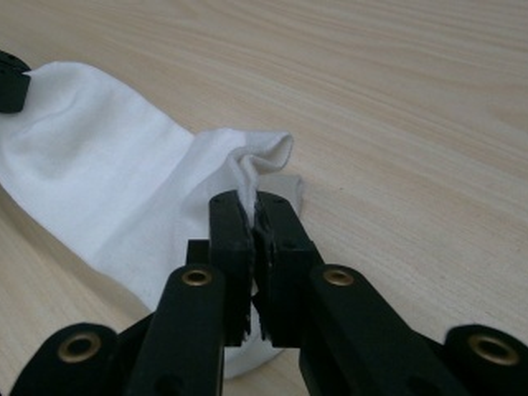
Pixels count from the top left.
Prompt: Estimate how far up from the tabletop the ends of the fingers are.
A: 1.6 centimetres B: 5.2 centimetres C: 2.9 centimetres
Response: B: 5.2 centimetres

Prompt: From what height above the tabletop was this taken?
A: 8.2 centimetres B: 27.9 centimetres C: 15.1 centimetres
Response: C: 15.1 centimetres

